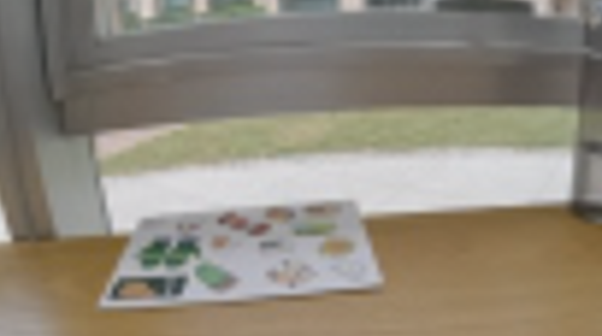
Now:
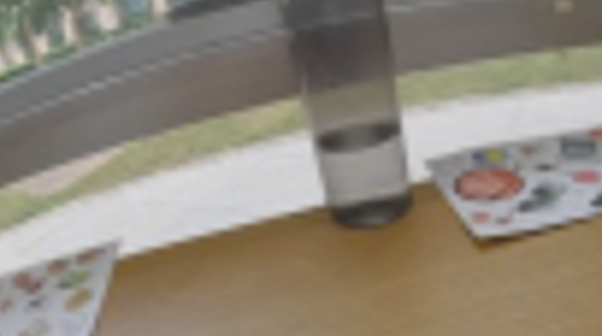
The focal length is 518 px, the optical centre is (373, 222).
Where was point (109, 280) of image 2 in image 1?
[366, 234]
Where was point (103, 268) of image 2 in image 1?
[351, 222]
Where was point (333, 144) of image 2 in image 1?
[595, 151]
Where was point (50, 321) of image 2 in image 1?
[307, 263]
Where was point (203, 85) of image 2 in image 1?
[460, 75]
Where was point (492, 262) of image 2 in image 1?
out of view
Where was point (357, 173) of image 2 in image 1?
out of view
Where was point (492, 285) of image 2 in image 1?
out of view
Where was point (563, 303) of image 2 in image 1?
out of view
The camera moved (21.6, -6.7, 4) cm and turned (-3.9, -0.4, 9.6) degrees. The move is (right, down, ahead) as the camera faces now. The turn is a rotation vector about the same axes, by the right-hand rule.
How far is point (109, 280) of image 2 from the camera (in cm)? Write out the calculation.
Match in image 1: (366, 234)
Lens distortion: too large to triangulate
Estimated depth ≈ 39.4 cm
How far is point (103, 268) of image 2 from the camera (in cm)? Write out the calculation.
Match in image 1: (351, 222)
Lens distortion: too large to triangulate
Estimated depth ≈ 40.7 cm
